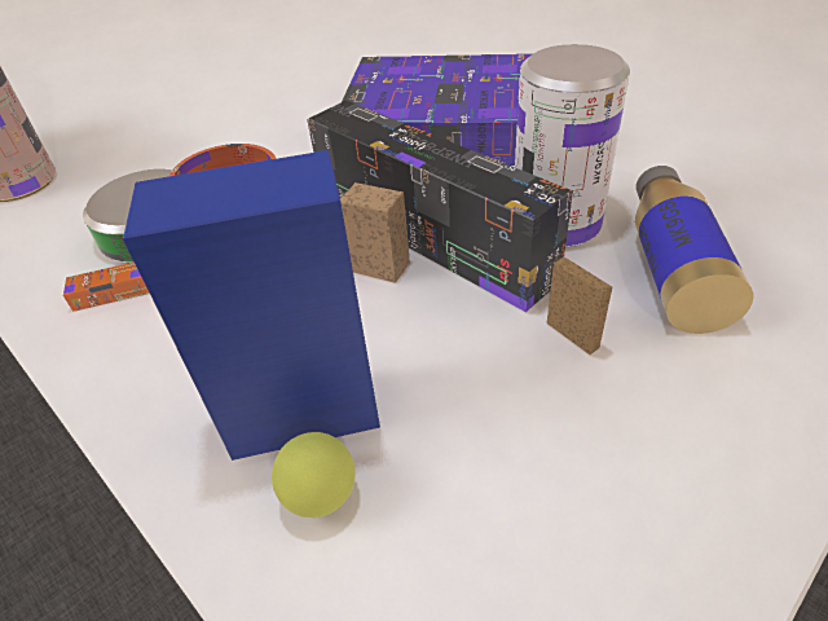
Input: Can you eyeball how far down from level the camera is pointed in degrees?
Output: 44
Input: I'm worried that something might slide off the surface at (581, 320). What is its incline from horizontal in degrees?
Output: 90
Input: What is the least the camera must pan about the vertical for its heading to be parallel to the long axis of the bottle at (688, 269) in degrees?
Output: 7
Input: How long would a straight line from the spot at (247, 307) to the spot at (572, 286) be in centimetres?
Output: 18.3
